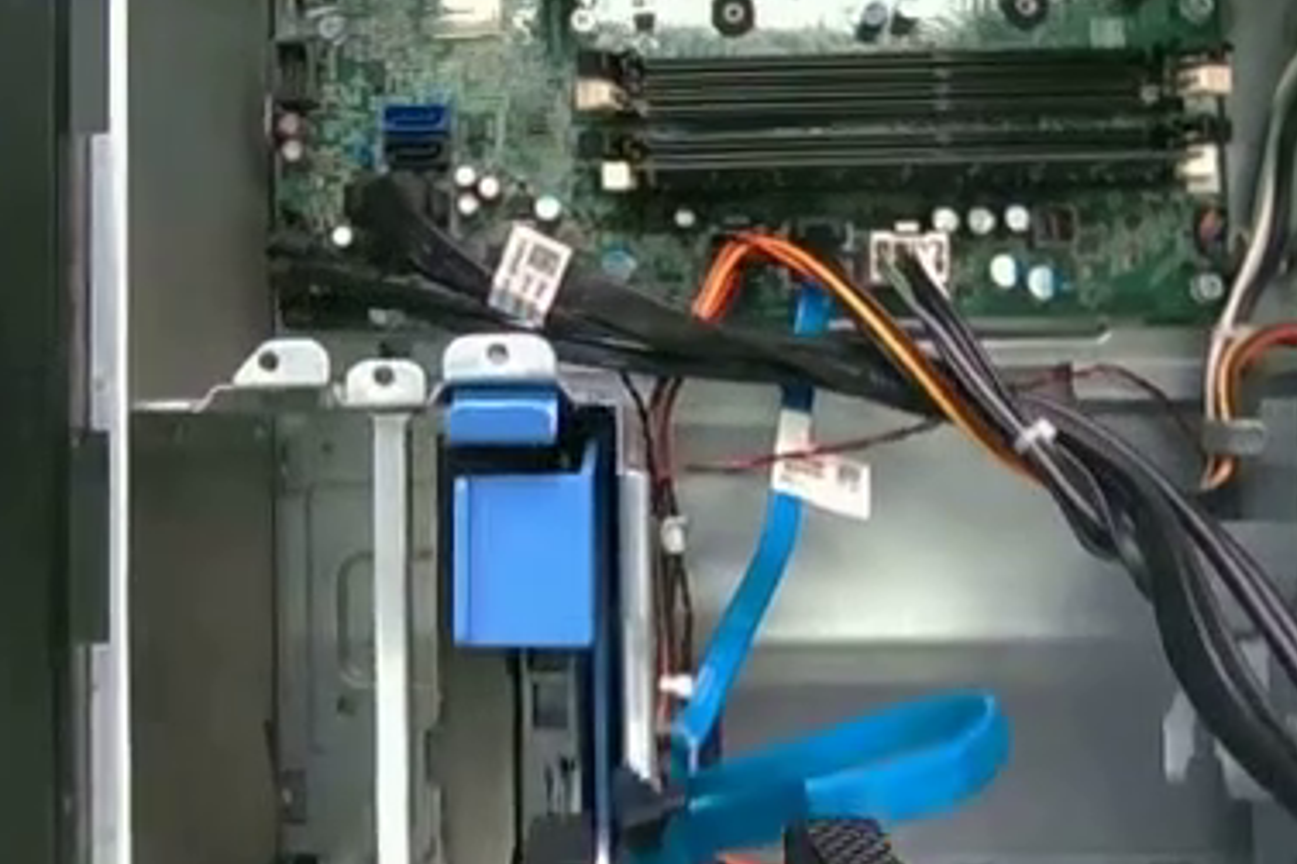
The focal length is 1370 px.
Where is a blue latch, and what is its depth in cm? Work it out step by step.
Location: (521, 511)
Edges: (524, 387), (524, 645)
Size in the image = 645 - 387 = 258 px
True size ~ 4.0 cm
Depth = focal length * true size / size in the image = 1370 * 4.0 / 258 = 21.2 cm
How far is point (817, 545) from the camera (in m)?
0.37
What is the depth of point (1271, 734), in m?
0.24
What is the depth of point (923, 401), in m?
0.30
